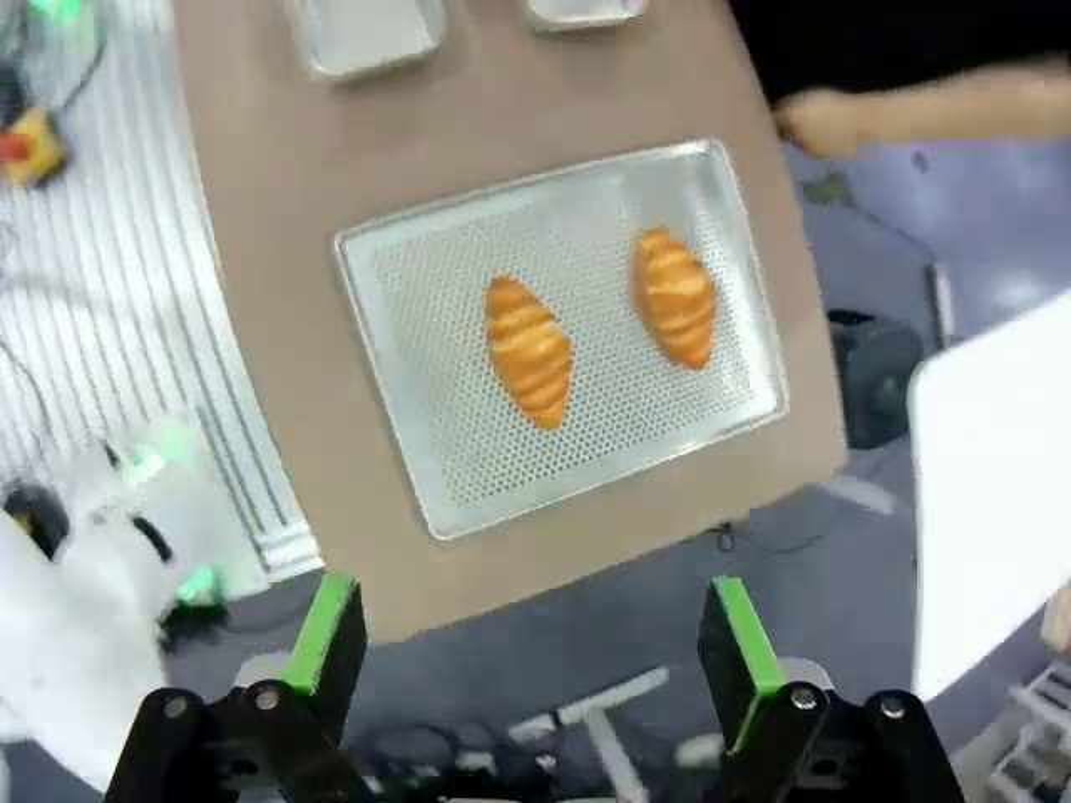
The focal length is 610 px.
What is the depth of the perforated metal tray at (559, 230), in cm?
59.8
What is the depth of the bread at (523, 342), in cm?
55.4
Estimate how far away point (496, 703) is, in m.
1.642
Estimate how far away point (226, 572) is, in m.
0.658
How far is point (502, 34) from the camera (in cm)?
52.2
